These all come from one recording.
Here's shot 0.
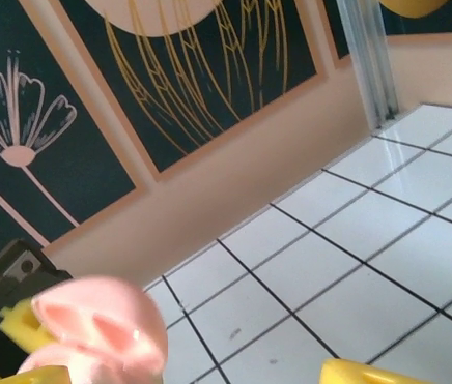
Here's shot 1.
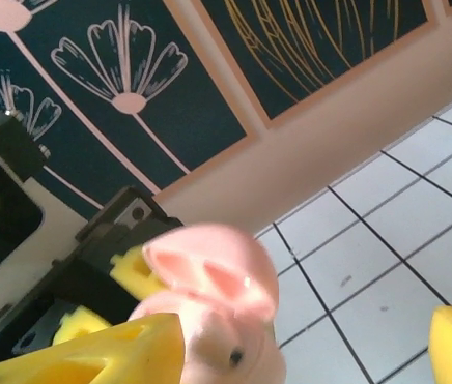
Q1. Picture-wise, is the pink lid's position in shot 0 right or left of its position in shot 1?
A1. Left

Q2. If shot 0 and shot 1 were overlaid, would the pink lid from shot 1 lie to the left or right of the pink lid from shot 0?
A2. Right

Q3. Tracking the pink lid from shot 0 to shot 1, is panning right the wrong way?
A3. No

